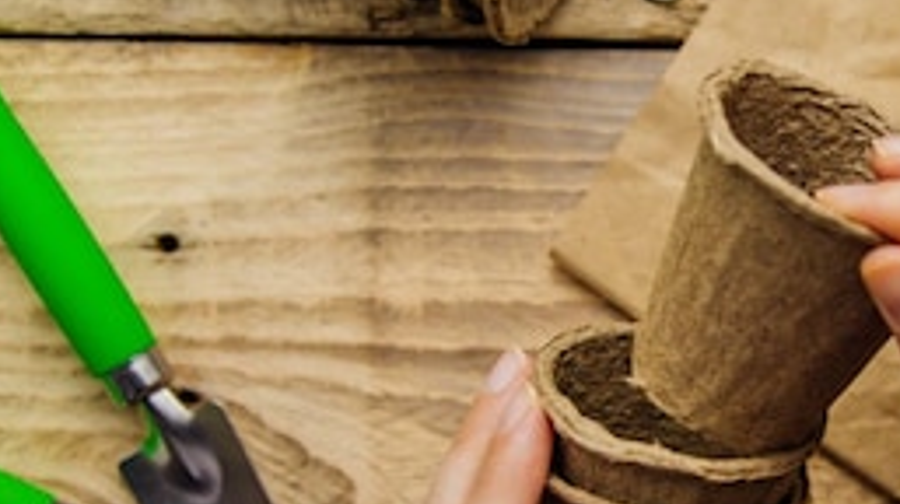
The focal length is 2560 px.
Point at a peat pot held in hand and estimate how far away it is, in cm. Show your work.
Pixel: (761, 267)
Edge pixels: (737, 449), (789, 71)
Size in pixels = √((789 − 737)² + (449 − 71)²) = 382 px
Actual size ≈ 7.9 cm
Distance = focal length × actual size / size in pixels = 2560 × 7.9 / 382 = 52.9 cm
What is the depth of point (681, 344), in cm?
53.7
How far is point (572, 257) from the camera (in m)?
0.64
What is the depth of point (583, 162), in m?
0.65
